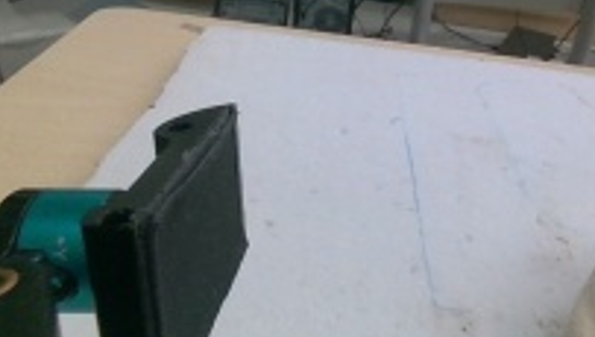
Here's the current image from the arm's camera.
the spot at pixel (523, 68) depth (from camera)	43.5 cm
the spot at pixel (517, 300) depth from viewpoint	22.8 cm
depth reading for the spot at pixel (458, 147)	32.6 cm
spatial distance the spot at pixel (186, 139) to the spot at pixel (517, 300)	17.5 cm
